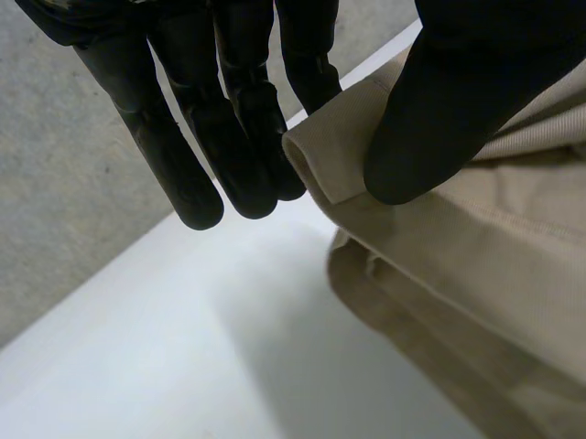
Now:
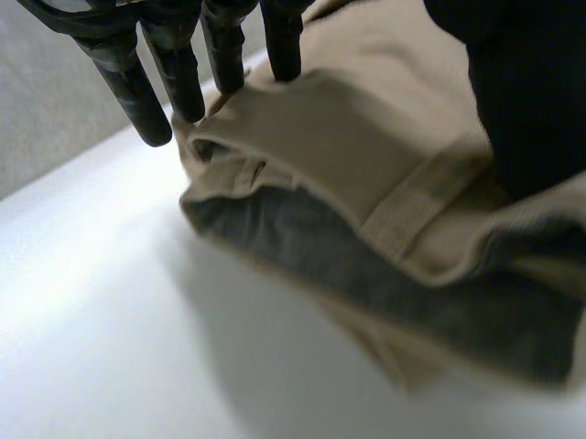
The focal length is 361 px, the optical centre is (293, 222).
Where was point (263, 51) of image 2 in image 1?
[367, 60]
